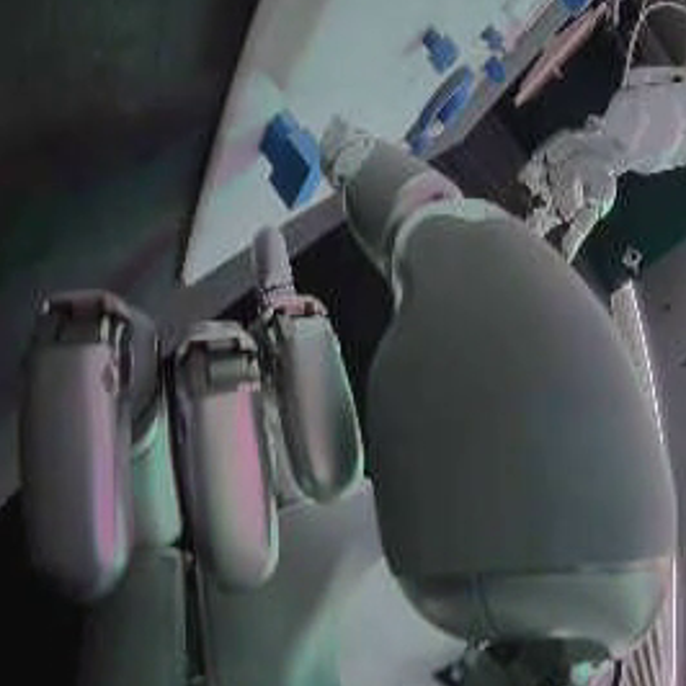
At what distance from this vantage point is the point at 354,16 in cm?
8.2

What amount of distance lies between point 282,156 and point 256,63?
0.036 meters

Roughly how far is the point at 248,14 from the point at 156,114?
0.034 meters

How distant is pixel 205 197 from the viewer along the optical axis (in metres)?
0.127

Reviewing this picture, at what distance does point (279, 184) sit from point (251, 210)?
5.3 centimetres

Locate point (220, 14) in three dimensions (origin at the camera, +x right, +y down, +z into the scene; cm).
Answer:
(-3.3, -6.6, 7.0)

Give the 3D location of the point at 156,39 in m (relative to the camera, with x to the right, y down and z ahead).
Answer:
(-0.045, -0.055, 0.063)

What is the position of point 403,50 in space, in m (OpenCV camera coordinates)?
(0.024, -0.098, 0.124)

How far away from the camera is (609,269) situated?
2.329 m

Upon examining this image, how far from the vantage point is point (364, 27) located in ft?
0.297

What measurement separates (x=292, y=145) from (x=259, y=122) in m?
0.014

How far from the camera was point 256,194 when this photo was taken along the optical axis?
16.3cm

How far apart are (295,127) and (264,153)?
0.016 meters

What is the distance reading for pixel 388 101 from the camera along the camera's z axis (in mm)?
192

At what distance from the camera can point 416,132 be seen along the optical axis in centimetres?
28.1

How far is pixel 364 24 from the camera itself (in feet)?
0.292

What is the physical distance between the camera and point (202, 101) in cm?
9.1
